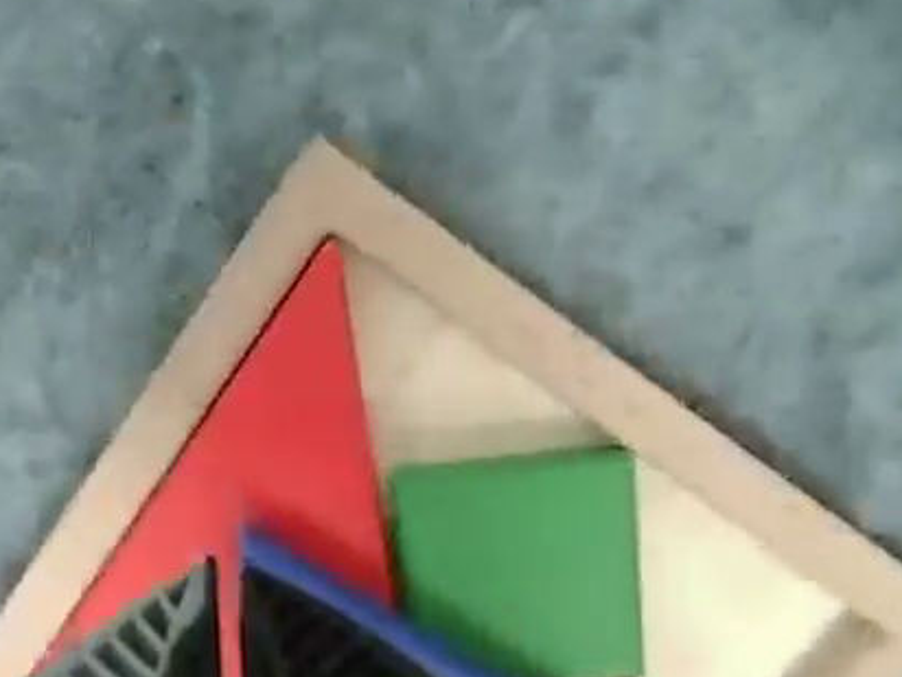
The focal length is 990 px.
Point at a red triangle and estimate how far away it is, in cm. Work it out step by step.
Location: (279, 463)
Endpoints: (184, 446), (391, 586)
Size in pixels = sqrt((391 - 184)**2 + (586 - 446)**2) = 250 px
Real size ~ 3.8 cm
Depth = focal length * real size / size in pixels = 990 * 3.8 / 250 = 15.0 cm
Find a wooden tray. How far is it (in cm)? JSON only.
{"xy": [791, 634], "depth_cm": 15.5}
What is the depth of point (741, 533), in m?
0.152
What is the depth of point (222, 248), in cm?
15.0
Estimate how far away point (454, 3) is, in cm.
14.1
